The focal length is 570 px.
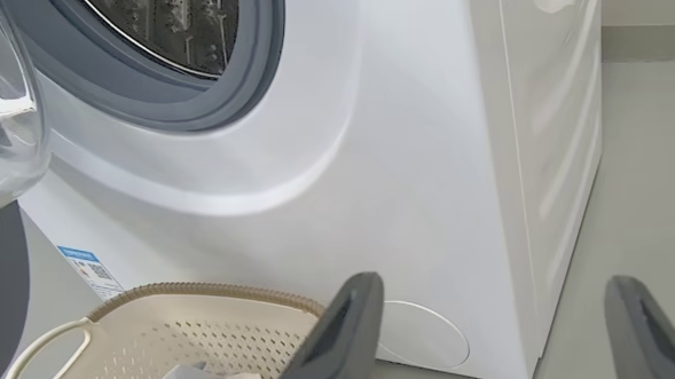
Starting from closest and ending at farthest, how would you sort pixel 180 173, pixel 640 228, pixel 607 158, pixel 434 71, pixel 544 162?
pixel 434 71 < pixel 544 162 < pixel 180 173 < pixel 640 228 < pixel 607 158

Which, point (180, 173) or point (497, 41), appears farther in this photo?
point (180, 173)

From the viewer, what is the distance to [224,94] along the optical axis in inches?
17.71

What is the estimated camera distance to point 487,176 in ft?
1.18

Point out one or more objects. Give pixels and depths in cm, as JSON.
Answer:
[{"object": "basket", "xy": [53, 348], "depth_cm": 57.4}]

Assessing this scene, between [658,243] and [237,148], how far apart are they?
0.47 metres

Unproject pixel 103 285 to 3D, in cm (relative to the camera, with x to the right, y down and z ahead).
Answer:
(-26.6, 11.4, 74.6)

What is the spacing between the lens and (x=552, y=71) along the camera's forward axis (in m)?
0.46

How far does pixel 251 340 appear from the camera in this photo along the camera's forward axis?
0.58 m

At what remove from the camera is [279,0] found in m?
0.38

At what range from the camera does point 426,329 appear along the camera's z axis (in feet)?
1.64

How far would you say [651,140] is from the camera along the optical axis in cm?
75.2

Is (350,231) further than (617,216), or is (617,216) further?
(617,216)

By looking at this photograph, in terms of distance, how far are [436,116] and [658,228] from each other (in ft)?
1.40

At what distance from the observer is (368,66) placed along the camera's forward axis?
35.2 cm

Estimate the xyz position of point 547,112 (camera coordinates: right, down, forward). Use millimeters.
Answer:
(172, -64, 448)

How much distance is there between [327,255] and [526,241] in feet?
0.55

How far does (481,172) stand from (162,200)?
32.1 cm
